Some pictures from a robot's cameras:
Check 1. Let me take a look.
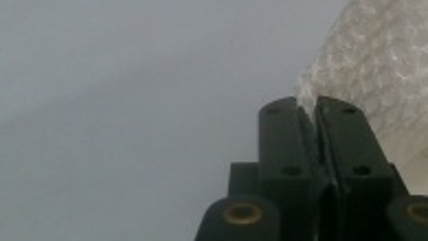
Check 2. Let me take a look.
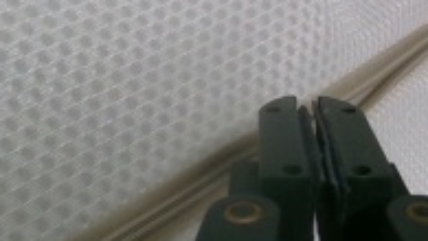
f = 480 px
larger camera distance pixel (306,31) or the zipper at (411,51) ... the zipper at (411,51)
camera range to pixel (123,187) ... 10.1 cm
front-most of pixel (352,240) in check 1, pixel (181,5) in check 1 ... pixel (352,240) in check 1
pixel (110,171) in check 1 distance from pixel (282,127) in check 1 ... 9.3 cm
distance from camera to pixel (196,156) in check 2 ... 11.6 cm
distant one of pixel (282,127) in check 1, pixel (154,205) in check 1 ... pixel (154,205) in check 1
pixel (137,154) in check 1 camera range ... 17.7 cm
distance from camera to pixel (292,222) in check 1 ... 8.0 cm
